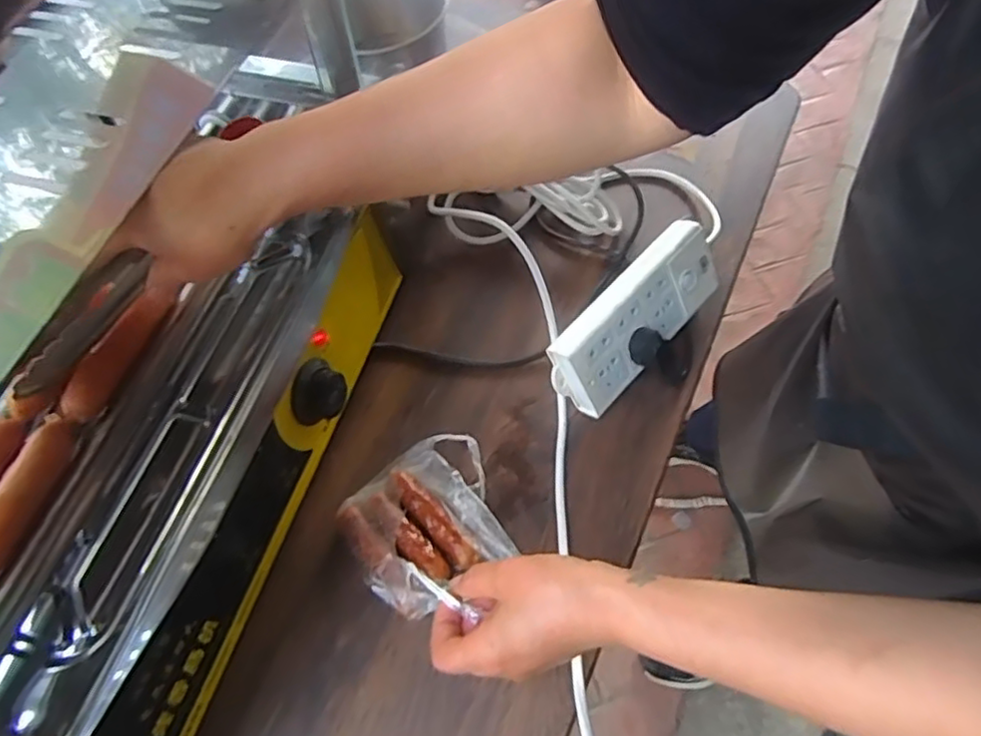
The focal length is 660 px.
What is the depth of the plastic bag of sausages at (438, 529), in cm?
52.4
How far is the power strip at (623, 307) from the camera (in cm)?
60.8
